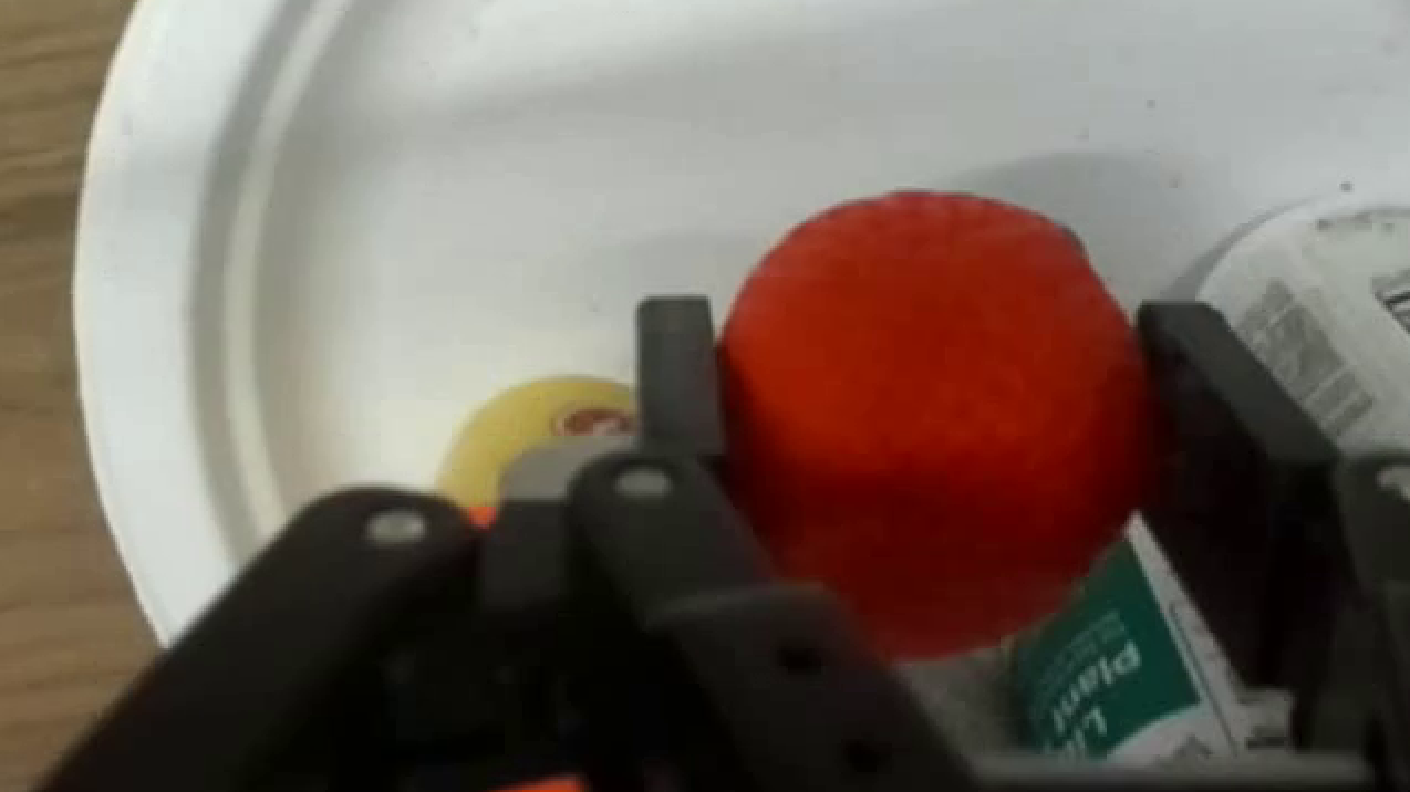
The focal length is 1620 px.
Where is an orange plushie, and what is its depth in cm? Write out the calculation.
Location: (928, 350)
Edge pixels: (887, 197), (985, 645)
Apparent span = √((985 − 887)² + (645 − 197)²) = 459 px
True span ≈ 4.6 cm
Distance = focal length × true span ÷ apparent span = 1620 × 4.6 ÷ 459 = 16.2 cm
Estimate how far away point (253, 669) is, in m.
0.102
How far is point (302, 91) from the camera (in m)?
0.204
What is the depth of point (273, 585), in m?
0.111
